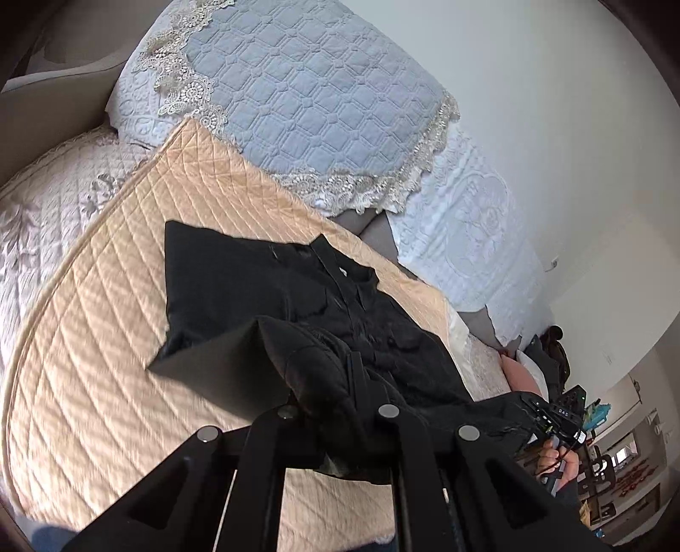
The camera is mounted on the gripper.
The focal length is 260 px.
**Question:** How far away does pixel x=194, y=131 sit from the point where this was shot? Give it in m.
**Answer:** 0.330

**Question:** Find the distance between pixel x=406, y=122 and the camera. Give it in m.
**Answer:** 0.493

**Question:** Tell me the distance between the camera and pixel x=503, y=274. Give it in m.
**Answer:** 0.935

**Question:** Next: depth of pixel x=494, y=104 minus depth of pixel x=372, y=426. Give it in m.
**Answer:** 0.573

**Question:** Report the depth value at pixel x=475, y=331. Give it in m.
**Answer:** 1.078

**Question:** For the log: distance between pixel x=387, y=112 and pixel x=503, y=274? Give it in m.
**Answer:** 0.822

